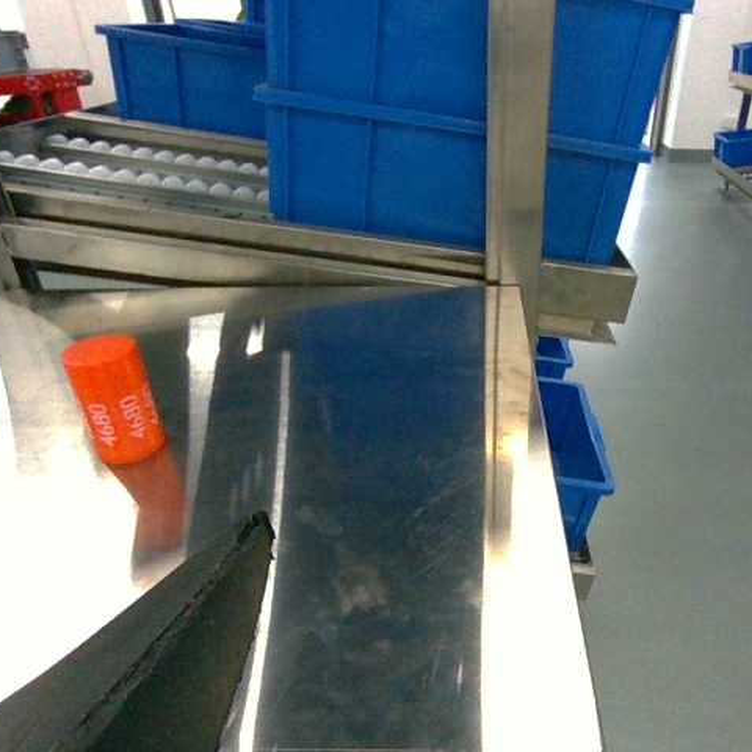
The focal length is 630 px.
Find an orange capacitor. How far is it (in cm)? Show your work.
Pixel: (105, 368)
Edge pixels: (94, 338), (136, 461)
Size in the image = √((136 - 94)² + (461 - 338)²) = 130 px
Physical size ≈ 9.1 cm
Distance from the camera = focal length · physical size / size in the image = 630 · 9.1 / 130 = 44.1 cm
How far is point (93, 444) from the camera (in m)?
0.47
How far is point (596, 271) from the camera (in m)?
0.80
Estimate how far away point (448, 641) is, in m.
0.32
